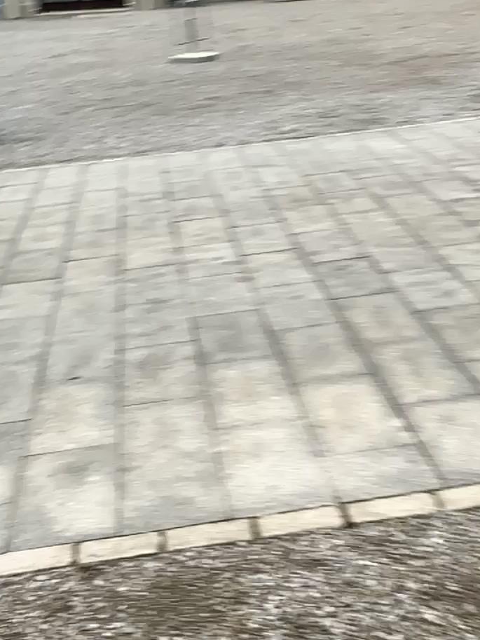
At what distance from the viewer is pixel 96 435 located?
3617mm

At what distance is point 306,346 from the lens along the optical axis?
4.18m

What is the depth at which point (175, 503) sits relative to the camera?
313 cm

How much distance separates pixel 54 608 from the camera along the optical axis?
2.70 metres

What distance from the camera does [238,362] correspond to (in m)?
4.11

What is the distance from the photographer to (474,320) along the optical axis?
4266mm

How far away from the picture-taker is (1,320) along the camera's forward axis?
4836 millimetres

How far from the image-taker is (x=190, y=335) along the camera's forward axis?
174 inches

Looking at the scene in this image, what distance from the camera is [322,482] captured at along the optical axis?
10.3ft

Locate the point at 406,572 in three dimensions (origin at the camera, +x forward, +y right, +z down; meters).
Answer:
(2.70, 0.40, 0.61)
